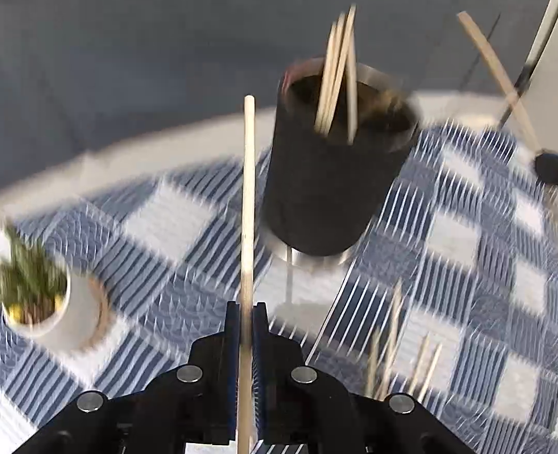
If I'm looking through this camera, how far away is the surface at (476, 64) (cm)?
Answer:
The surface at (476, 64) sits about 49.1 cm away.
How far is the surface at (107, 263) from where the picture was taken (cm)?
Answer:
28.4 cm from the camera.
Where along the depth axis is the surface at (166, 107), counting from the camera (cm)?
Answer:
Estimated at 34.9 cm.
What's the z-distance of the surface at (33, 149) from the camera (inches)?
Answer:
That's 11.7 in.
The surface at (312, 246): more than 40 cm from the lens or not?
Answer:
no
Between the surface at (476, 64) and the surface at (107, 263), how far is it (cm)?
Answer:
About 71.3 cm apart.
